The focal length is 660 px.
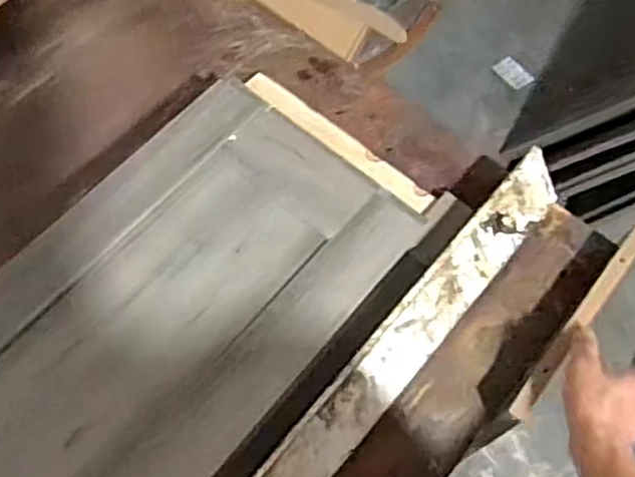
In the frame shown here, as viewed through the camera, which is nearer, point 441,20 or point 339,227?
point 339,227

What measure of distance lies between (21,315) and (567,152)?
5.188 ft

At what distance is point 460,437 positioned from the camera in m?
0.72

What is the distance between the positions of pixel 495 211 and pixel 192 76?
1.353 ft

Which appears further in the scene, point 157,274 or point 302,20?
point 302,20

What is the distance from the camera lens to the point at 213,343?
2.017 feet

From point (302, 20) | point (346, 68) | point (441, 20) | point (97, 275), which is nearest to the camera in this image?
point (97, 275)

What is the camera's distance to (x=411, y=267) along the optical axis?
2.504ft

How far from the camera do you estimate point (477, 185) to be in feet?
2.57

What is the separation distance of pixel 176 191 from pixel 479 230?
0.35 meters

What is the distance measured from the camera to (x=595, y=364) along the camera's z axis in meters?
0.67

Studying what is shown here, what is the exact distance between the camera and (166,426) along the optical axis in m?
0.58

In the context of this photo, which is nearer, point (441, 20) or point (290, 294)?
point (290, 294)

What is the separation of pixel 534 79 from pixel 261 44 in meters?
1.47

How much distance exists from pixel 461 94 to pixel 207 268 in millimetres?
1585

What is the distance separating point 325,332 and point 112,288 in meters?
0.21

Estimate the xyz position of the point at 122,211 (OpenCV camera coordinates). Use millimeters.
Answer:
(-196, -27, 640)

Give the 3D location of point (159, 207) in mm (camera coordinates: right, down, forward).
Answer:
(-162, -31, 653)

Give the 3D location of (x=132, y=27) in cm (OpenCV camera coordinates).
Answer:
(-25.2, -29.0, 85.8)

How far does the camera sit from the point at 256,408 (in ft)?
1.97

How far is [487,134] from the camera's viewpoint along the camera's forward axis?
1.84 meters

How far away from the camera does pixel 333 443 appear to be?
67.5cm

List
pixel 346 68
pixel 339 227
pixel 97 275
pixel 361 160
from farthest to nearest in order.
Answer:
pixel 346 68 → pixel 361 160 → pixel 339 227 → pixel 97 275
